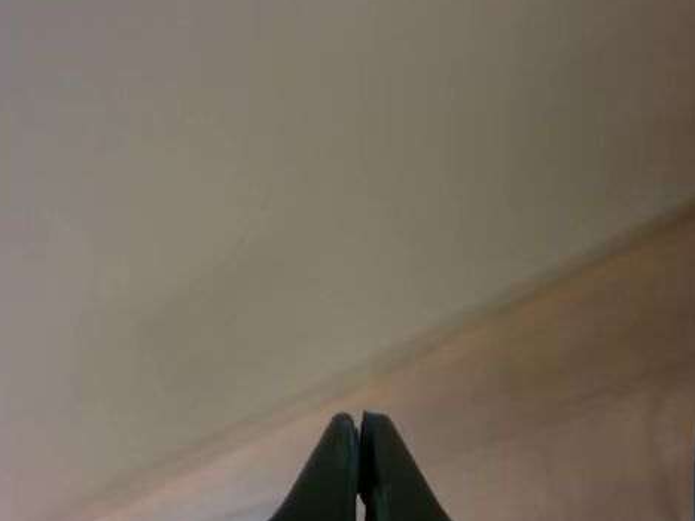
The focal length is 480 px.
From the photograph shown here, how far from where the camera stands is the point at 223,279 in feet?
1.26

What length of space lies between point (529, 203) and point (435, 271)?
0.10 m

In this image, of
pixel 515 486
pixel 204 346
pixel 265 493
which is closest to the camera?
pixel 515 486

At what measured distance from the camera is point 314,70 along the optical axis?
27.6cm

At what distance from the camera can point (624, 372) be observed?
403 millimetres

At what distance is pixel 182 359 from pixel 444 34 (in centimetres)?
35.0

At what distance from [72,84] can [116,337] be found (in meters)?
0.22

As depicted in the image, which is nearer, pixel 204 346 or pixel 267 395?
pixel 204 346

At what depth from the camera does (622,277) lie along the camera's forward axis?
1.469ft

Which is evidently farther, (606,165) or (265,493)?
(265,493)

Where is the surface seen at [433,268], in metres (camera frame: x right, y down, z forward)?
(0.080, 0.007, 0.442)

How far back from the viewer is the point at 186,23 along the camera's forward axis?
0.24m

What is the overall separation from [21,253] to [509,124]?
0.34m

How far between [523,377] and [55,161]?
0.40 metres

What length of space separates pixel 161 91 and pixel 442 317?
349 millimetres

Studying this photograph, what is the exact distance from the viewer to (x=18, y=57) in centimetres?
23.5

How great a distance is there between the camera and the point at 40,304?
0.36m

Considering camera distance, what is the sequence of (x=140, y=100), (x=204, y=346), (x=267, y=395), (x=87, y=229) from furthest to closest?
(x=267, y=395) → (x=204, y=346) → (x=87, y=229) → (x=140, y=100)

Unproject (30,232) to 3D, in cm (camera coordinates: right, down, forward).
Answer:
(-20.0, -1.7, 30.9)

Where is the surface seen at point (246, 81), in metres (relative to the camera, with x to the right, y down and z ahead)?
(-0.056, -0.100, 0.270)

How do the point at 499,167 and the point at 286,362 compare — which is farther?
the point at 286,362

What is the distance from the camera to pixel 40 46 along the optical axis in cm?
23.4

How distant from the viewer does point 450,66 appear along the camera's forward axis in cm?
29.4
